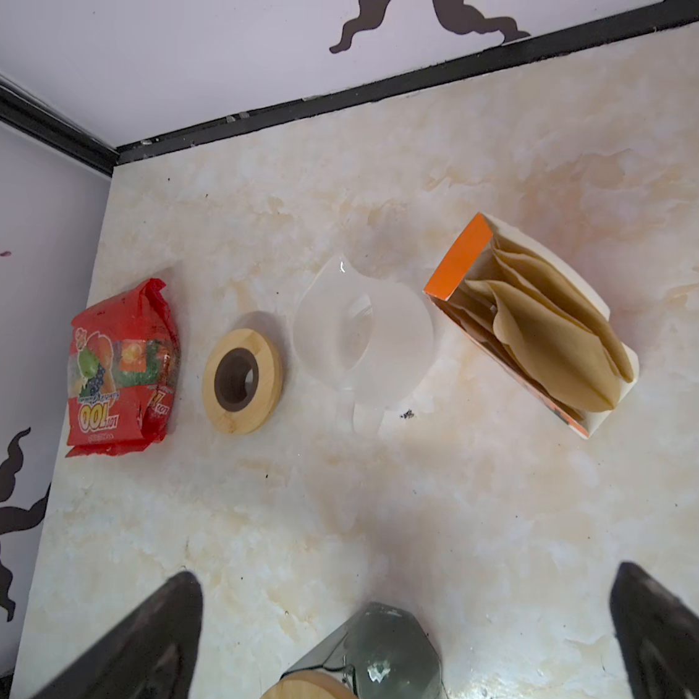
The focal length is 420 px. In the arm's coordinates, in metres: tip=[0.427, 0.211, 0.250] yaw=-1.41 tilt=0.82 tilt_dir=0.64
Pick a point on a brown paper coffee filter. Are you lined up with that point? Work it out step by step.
Brown paper coffee filter: at (559, 351)
Going straight down, the gripper lands at: (546, 501)
Error right in the picture ≈ 0.024 m
Error up in the picture ≈ 0.086 m
Picture right, in the arm's axes = (cos(yaw), sin(yaw)) = (cos(-1.41), sin(-1.41)) = (0.160, -0.987)
Picture up, in the arm's axes = (-sin(yaw), cos(yaw)) = (0.987, 0.160)
Move = error right · picture right + error up · picture up = 0.024 · (0.160, -0.987) + 0.086 · (0.987, 0.160) = (0.089, -0.010) m
Goal = tip + move = (0.427, 0.211) + (0.089, -0.010) = (0.516, 0.201) m
Length of the move = √(0.089² + (-0.010)²) = 0.090 m
Lined up (within 0.02 m)? 0.090 ≥ 0.02, so no
